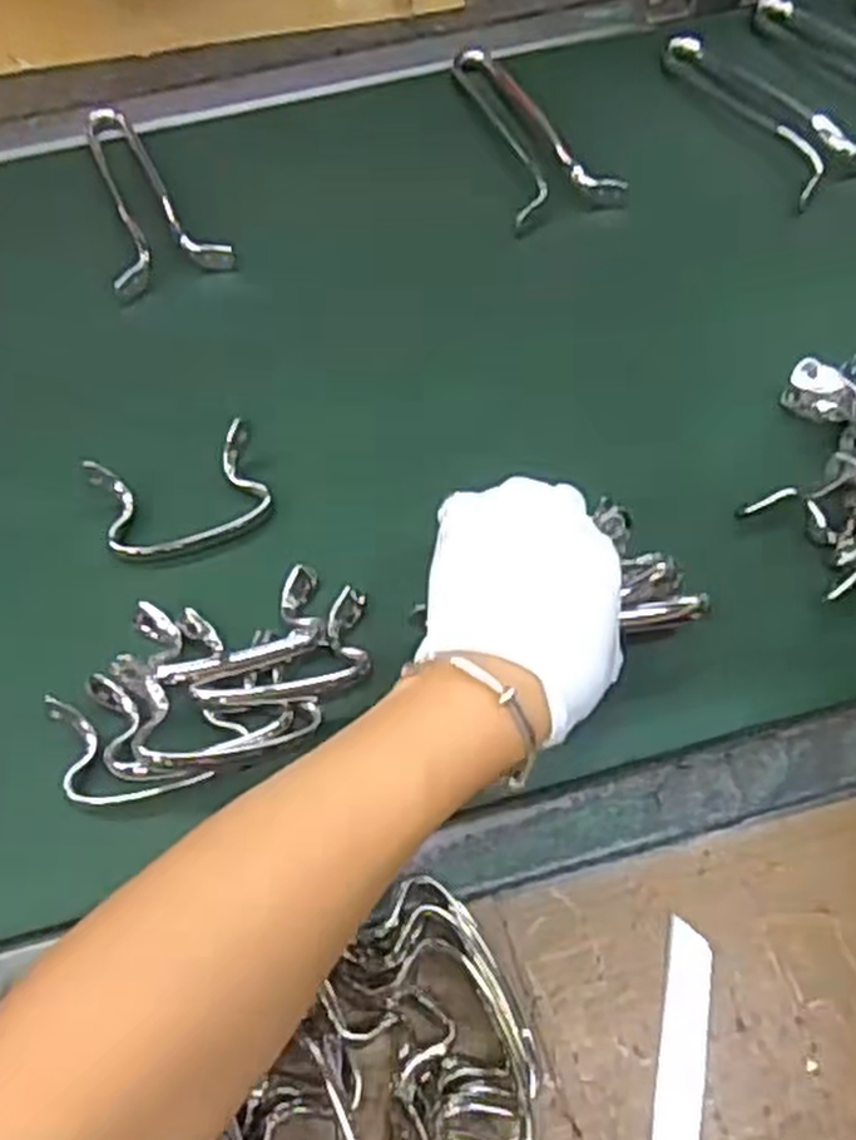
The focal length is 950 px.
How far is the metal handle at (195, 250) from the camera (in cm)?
59.8
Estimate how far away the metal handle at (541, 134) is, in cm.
61.5
